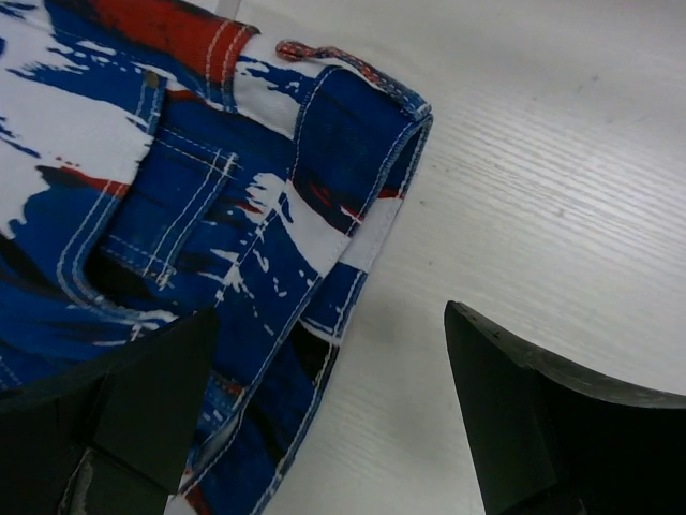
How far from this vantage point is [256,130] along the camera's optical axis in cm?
17.6

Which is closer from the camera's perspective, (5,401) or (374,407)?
(5,401)

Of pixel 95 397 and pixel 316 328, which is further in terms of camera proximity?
pixel 316 328

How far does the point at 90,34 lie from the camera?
171mm

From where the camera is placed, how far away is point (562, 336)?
185 millimetres

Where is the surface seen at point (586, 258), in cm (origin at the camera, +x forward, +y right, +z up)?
(18.2, 10.5, 0.1)

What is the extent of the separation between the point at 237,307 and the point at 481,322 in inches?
4.25

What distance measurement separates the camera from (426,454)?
19.7cm

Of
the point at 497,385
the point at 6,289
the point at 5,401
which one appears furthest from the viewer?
the point at 6,289

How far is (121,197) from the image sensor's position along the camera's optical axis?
0.183m

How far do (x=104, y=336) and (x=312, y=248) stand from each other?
0.097 m

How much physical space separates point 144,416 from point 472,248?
0.146m

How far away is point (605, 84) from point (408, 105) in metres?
0.096

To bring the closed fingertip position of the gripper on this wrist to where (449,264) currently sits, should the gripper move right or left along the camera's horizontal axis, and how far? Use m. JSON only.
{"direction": "right", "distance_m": 0.053}

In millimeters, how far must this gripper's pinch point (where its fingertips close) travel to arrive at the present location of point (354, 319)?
53

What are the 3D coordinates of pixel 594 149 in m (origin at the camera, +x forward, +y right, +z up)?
(0.180, 0.107, 0.048)

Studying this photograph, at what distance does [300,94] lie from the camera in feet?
0.507

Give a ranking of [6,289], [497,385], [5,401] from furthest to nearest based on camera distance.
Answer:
[6,289] > [497,385] > [5,401]

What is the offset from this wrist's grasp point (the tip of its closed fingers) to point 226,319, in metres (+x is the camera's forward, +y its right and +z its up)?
(0.038, -0.047, -0.007)

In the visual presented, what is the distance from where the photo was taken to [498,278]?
0.619 feet

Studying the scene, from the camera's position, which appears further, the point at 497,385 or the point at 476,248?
the point at 476,248

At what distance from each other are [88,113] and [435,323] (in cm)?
18.0

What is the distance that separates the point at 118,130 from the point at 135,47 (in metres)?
0.036

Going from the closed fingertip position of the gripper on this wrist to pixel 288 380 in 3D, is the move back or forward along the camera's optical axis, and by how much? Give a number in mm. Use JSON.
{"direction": "forward", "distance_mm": 40}

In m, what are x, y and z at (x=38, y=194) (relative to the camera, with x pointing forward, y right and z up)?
(0.182, -0.133, 0.029)

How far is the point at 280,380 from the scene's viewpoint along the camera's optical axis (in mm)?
190

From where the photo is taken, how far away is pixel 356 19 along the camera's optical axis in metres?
0.196
